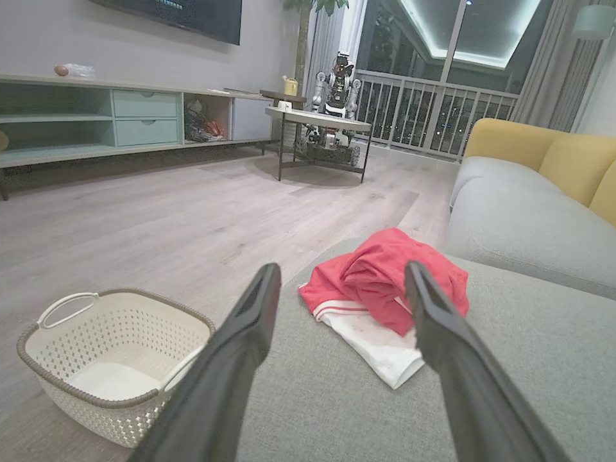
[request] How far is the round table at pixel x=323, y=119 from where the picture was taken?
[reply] 74.7in
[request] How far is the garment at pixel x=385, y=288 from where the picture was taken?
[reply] 13.2in
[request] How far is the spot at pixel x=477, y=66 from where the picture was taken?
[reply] 113.0in
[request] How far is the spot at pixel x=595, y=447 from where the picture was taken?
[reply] 9.2in
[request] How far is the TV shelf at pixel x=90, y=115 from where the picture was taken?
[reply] 63.5in
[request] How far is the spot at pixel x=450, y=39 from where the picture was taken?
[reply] 114.5in
